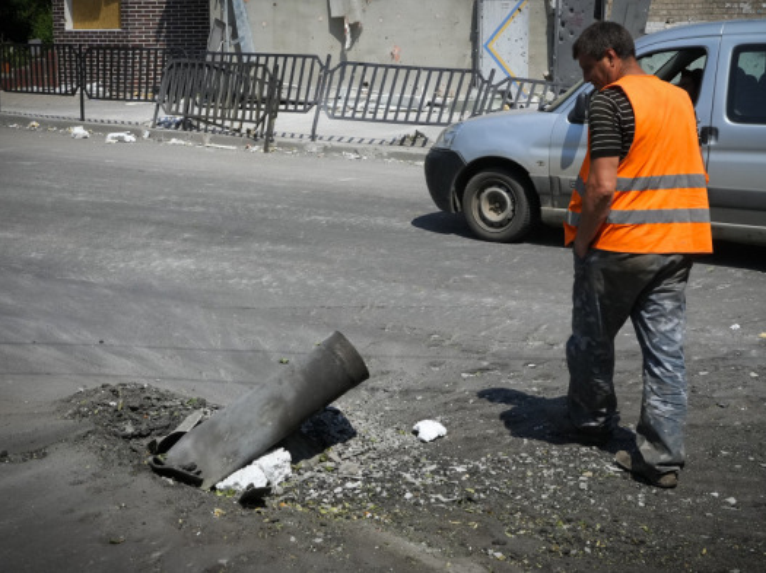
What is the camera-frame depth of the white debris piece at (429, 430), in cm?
506.6
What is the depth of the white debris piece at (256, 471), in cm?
443.0
